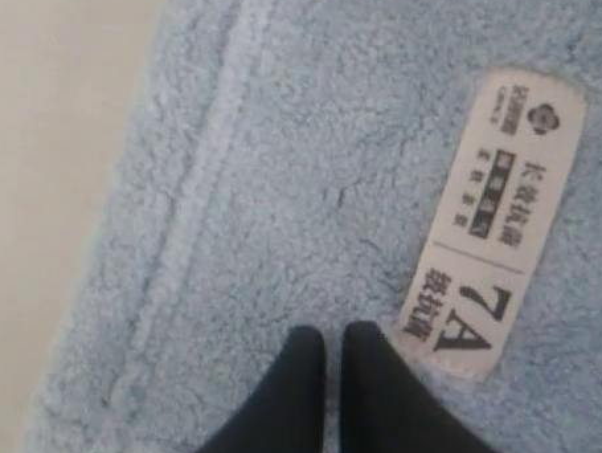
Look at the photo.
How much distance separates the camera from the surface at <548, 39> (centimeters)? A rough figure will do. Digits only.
12
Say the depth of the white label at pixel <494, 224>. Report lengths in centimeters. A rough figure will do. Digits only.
13
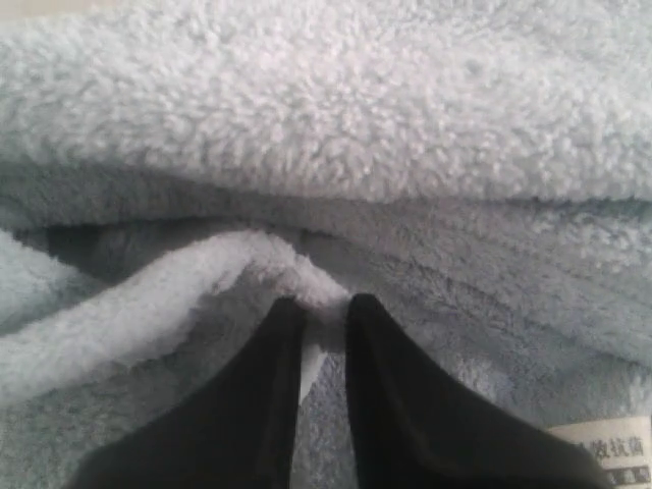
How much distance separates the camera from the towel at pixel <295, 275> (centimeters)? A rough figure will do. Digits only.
12
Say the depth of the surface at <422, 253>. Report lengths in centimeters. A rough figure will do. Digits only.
12
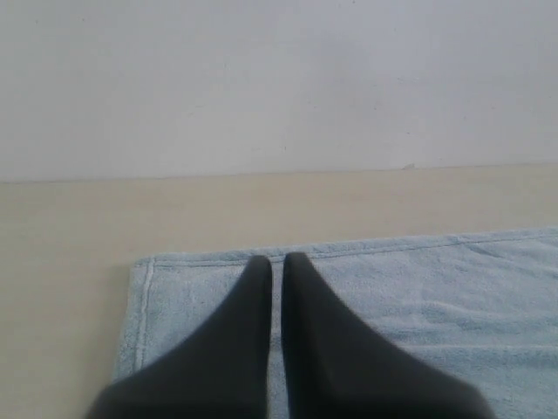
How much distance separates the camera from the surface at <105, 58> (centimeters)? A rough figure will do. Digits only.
59
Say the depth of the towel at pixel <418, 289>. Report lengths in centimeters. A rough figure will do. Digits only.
45
